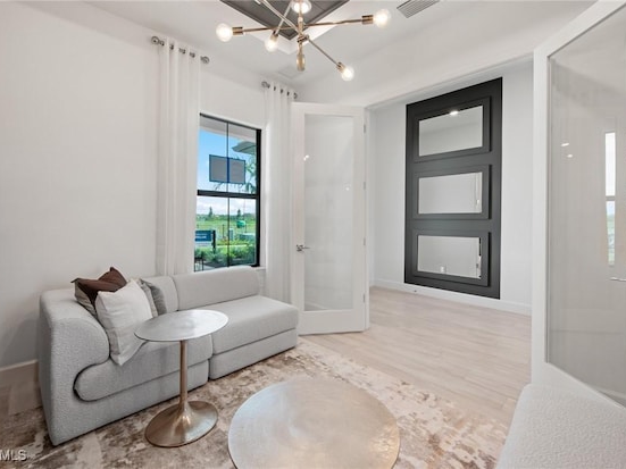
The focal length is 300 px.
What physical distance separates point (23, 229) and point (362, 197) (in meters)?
3.07

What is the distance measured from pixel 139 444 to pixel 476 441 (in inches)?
72.6

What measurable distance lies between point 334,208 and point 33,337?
2.98 metres

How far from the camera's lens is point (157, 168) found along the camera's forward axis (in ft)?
10.1

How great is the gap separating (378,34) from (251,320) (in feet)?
10.5

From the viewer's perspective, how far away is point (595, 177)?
1.85 m

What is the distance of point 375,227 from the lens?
19.0ft

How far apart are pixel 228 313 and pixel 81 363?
43.0 inches

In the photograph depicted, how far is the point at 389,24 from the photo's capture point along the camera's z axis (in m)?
3.11

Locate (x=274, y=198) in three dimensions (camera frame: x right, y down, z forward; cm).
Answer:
(-50, -48, 398)

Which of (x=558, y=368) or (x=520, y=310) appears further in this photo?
(x=520, y=310)

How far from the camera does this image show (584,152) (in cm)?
193

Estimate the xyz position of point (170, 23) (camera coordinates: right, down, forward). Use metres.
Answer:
(-1.39, -2.07, 2.98)

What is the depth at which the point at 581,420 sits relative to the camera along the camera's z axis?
1.02m

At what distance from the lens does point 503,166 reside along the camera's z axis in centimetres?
416

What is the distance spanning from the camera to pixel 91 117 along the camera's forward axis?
270 cm

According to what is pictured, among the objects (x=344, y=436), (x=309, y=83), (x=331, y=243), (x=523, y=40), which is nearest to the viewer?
(x=344, y=436)

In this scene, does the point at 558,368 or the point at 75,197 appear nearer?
the point at 558,368

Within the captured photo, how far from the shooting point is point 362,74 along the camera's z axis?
374 cm

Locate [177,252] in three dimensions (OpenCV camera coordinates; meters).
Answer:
(-1.40, 0.19, 3.16)

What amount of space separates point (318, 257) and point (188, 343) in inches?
71.7

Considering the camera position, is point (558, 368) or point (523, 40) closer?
point (558, 368)

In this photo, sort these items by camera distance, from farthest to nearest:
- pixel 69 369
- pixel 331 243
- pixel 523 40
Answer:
pixel 331 243 → pixel 523 40 → pixel 69 369
